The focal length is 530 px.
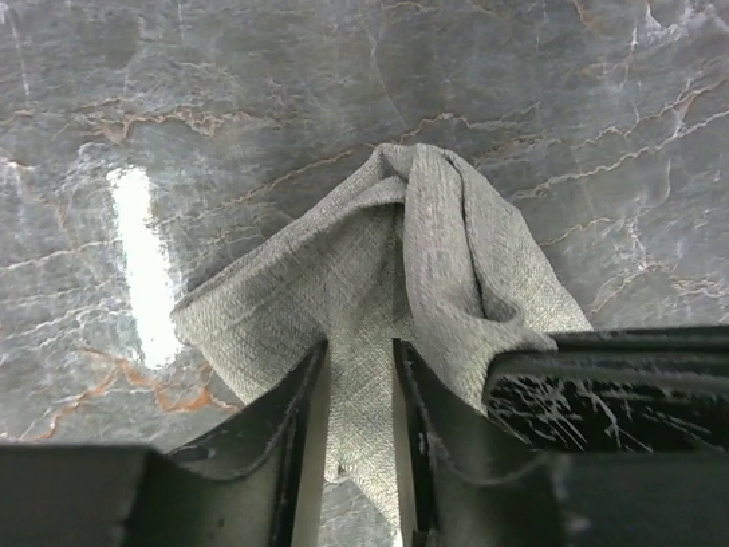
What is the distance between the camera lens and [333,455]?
6.53 inches

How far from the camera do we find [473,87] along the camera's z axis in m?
0.15

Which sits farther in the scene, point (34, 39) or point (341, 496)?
point (341, 496)

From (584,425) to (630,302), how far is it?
0.347 feet

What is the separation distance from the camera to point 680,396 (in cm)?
7.6

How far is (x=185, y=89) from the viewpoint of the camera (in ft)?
0.46

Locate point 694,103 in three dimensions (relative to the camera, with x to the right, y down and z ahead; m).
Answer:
(0.103, -0.053, 0.164)

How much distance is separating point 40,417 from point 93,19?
0.12m

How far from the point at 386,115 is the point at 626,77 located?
0.07 m

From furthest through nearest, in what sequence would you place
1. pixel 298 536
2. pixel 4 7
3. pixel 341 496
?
pixel 341 496 > pixel 4 7 > pixel 298 536

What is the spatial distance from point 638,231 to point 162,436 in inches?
6.65

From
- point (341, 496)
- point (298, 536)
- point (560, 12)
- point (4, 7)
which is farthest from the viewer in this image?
point (341, 496)

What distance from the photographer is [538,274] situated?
0.477 ft

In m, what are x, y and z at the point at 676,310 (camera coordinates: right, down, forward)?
(0.111, 0.013, 0.185)

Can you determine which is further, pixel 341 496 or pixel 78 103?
pixel 341 496

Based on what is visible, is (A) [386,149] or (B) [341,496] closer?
(A) [386,149]

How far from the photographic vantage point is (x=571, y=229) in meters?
0.17

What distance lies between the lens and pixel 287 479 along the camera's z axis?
78 mm

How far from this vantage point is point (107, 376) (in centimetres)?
15.7

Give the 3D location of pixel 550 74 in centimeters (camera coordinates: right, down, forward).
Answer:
(5.4, -5.8, 15.4)

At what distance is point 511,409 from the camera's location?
10.2 cm

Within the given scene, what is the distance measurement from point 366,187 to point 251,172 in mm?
33

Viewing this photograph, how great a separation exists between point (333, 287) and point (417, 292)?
50mm
